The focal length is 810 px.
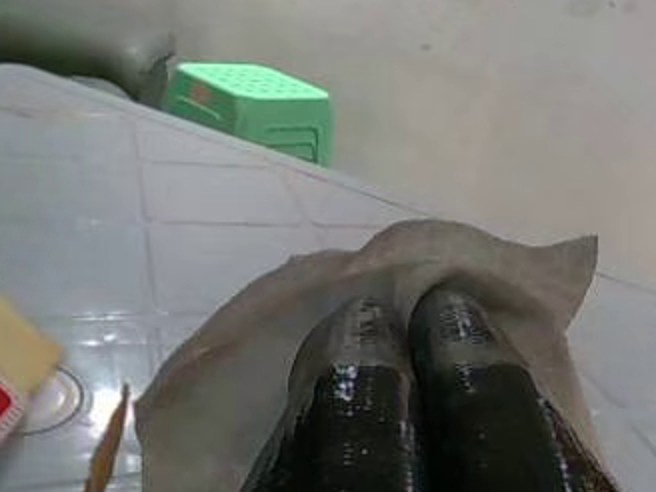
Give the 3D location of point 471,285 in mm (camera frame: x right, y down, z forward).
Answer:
(19, 5, 105)

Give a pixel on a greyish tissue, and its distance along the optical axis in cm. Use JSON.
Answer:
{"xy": [231, 397], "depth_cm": 12.2}

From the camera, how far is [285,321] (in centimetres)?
12.0

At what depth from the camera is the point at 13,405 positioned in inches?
10.77

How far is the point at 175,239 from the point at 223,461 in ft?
1.19

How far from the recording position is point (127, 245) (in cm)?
45.4

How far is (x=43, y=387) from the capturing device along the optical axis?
31.1 cm

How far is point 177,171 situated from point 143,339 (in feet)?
0.79

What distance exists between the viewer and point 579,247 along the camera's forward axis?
12.7 centimetres

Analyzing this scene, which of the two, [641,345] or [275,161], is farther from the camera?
[275,161]

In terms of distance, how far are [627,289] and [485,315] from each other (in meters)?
0.48

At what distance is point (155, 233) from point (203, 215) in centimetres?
4.8

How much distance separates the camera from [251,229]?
512 mm

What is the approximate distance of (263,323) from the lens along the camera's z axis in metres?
0.12

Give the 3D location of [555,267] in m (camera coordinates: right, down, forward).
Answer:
(0.033, 0.003, 0.118)

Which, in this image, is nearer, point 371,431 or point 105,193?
point 371,431

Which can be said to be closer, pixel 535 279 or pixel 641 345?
pixel 535 279

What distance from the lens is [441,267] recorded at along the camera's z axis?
0.11m
